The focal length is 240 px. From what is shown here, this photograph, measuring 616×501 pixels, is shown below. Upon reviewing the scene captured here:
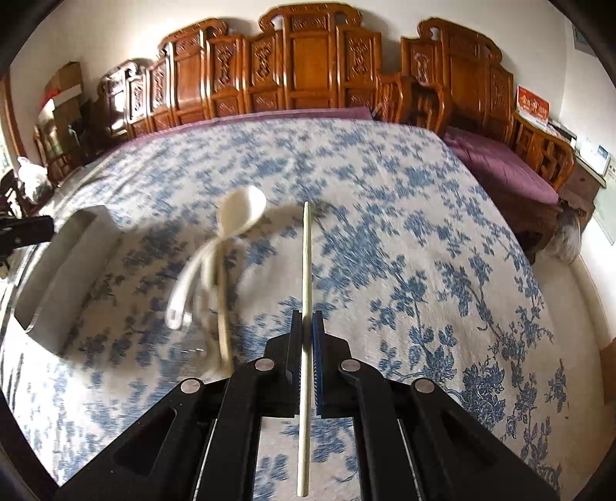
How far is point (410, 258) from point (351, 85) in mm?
1112

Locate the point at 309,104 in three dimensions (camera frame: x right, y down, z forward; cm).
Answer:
(1.3, -78.3, 101.0)

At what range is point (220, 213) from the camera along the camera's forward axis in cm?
24.9

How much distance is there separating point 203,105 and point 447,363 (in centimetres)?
148.9

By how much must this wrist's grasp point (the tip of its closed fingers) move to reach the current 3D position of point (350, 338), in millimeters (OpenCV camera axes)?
(32, 21, 38)

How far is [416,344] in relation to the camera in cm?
15.9

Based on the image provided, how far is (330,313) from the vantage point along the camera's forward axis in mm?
182

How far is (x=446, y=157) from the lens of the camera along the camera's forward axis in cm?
37.9

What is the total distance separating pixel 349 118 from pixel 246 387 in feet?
3.390

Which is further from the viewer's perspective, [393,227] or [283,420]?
[393,227]

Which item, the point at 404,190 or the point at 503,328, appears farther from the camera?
the point at 404,190

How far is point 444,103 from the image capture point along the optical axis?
0.478 meters

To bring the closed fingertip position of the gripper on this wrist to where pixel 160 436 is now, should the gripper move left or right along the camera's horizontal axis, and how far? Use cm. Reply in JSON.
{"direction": "left", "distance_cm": 4.4}

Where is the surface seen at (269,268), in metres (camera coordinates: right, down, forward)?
(-0.034, 0.008, 0.214)

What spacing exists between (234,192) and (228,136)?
32.2cm

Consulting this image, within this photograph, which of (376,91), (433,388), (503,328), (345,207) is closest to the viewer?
(433,388)

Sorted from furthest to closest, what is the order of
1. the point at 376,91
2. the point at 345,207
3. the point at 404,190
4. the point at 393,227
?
the point at 376,91 → the point at 404,190 → the point at 345,207 → the point at 393,227

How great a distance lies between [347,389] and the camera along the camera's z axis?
7.2 centimetres

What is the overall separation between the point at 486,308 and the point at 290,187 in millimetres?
270

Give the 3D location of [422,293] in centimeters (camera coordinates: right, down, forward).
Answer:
(10.1, 2.8, 18.8)

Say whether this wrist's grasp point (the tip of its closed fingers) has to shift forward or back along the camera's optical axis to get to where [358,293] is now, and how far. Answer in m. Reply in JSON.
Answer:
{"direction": "forward", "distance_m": 0.063}

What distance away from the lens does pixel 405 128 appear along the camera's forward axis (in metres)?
0.490

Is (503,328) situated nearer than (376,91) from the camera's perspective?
Yes

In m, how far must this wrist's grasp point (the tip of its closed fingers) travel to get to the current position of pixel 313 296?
0.065

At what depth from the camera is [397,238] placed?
0.765 ft

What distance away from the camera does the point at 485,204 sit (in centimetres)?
27.8

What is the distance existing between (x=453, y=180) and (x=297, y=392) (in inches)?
15.32
